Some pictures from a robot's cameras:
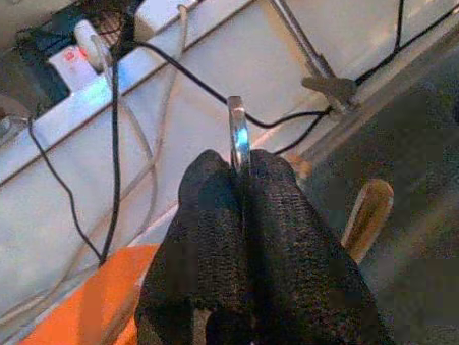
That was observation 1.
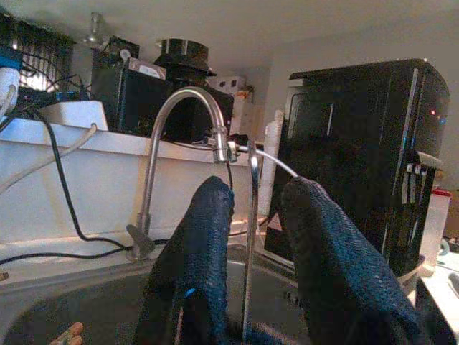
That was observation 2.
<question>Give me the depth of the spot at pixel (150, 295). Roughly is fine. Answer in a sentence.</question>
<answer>The range from the camera to the spot at pixel (150, 295) is 0.06 metres.</answer>
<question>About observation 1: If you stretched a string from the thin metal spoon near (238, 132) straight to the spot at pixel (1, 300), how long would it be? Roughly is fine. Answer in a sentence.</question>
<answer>The segment joining the thin metal spoon near (238, 132) and the spot at pixel (1, 300) has a length of 0.53 metres.</answer>
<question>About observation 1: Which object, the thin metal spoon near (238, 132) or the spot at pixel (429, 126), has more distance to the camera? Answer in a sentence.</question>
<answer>Checking the thin metal spoon near (238, 132) against the spot at pixel (429, 126), the farther from the camera turns out to be the spot at pixel (429, 126).</answer>
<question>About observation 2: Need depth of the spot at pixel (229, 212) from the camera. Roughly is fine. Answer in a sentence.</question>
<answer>Along the camera's viewing axis, the spot at pixel (229, 212) is 0.09 metres out.</answer>
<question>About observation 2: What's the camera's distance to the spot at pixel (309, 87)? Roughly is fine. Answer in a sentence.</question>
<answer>The distance between the lens and the spot at pixel (309, 87) is 0.66 metres.</answer>
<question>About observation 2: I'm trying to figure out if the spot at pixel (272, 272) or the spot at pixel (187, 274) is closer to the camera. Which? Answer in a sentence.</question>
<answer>Between the spot at pixel (272, 272) and the spot at pixel (187, 274), the one that comes first in depth is the spot at pixel (187, 274).</answer>
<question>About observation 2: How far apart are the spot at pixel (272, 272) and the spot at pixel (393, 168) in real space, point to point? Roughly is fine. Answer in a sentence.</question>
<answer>The distance separating the spot at pixel (272, 272) and the spot at pixel (393, 168) is roughly 0.32 metres.</answer>
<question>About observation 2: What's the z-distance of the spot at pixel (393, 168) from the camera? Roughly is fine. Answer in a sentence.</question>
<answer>The spot at pixel (393, 168) has a depth from the camera of 0.53 metres.</answer>
